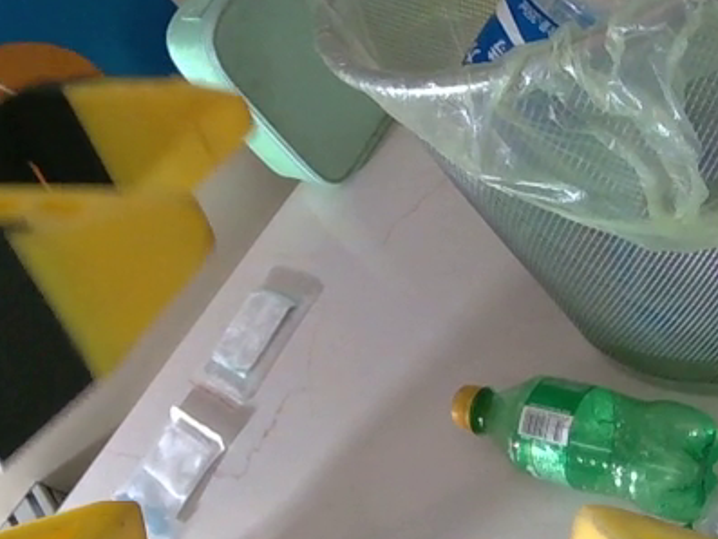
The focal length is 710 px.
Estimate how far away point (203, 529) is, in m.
0.593
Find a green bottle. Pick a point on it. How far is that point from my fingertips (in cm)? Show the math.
Where the fingertips would meet: pixel (357, 538), depth ≈ 9.4 cm
Green bottle: pixel (603, 438), depth ≈ 38.5 cm
Ahead = object depth - fingertip depth = 38.5 - 9.4 = 29.1 cm
Right of the fingertips ≈ 13.8 cm
Down from the fingertips ≈ 5.0 cm
Total distance = √(ahead² + right² + down²) = √(29.1² + 13.8² + 5.0²) = 32.6 cm
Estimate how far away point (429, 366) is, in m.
0.553
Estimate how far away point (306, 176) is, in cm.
73.0
